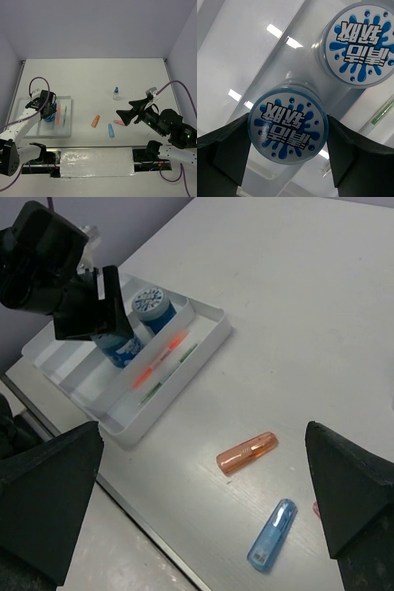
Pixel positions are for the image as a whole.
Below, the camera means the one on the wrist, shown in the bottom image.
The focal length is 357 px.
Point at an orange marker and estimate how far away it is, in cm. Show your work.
Position in the image: (246, 451)
Opposite edges: (219, 467), (275, 434)
Size in the image = √((275 − 219)² + (467 − 434)²) = 65 px
Real size ≈ 8.5 cm
Distance from the camera = focal length × real size / size in the image = 357 × 8.5 / 65 = 46.7 cm
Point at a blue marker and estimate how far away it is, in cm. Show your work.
Position in the image: (272, 535)
Opposite edges: (255, 569), (290, 500)
Size in the image = √((290 − 255)² + (569 − 500)²) = 77 px
Real size ≈ 8.6 cm
Distance from the camera = focal length × real size / size in the image = 357 × 8.6 / 77 = 39.9 cm
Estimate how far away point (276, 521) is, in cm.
41.0
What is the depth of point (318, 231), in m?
0.685
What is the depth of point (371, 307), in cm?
54.8
